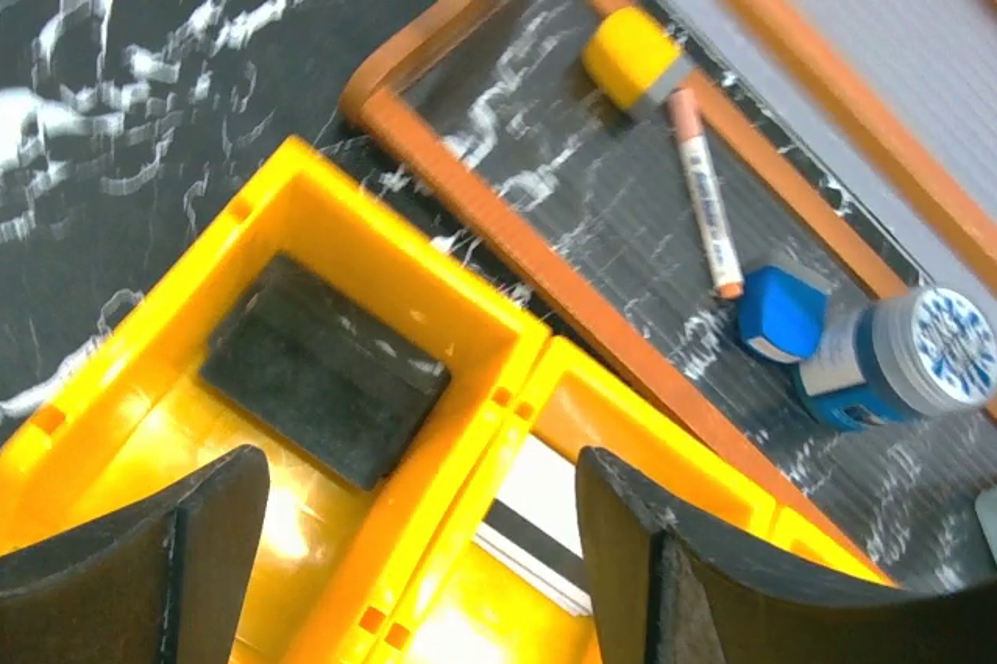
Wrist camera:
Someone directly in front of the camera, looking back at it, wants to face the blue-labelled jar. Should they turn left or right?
left
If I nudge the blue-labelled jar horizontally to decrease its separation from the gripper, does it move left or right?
left
